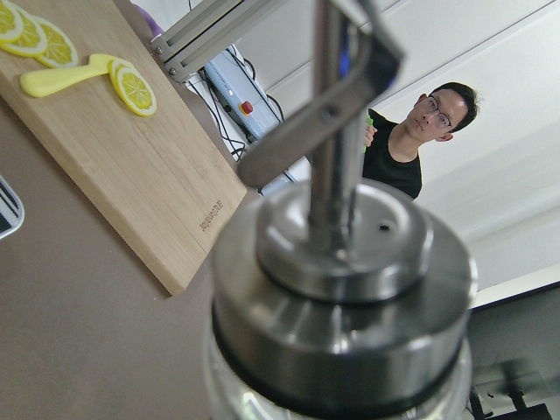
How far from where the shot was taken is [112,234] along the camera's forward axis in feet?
1.195

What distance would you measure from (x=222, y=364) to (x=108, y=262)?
23.8cm

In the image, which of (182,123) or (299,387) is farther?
(182,123)

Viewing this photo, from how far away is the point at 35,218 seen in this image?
1.008 ft

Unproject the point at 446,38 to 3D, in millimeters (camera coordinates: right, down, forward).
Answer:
(852, -879, 2079)

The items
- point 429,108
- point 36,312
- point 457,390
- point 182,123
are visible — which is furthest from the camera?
point 429,108

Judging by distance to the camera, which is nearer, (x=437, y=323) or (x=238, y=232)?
(x=437, y=323)

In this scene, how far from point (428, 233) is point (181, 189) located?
356 mm

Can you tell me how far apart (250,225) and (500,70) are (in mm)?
2360

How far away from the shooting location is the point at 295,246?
0.441ft

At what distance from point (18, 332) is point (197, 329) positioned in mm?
170

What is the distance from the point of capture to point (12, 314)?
26.3 centimetres

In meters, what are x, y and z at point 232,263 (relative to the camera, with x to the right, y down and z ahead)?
(-0.018, 0.020, 0.146)

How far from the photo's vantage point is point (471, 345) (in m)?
0.772

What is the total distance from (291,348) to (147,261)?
0.286m

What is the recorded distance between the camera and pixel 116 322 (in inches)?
12.89

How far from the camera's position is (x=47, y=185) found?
32.9 cm

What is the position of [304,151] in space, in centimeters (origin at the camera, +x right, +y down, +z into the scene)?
(0.7, -1.7, 12.4)

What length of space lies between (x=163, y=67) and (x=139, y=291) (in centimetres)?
33.9

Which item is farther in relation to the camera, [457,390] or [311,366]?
[457,390]

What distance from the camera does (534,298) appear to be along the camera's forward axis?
0.672 meters

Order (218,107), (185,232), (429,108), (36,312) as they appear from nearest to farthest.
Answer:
(36,312) → (185,232) → (218,107) → (429,108)

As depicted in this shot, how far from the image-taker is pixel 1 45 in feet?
1.064
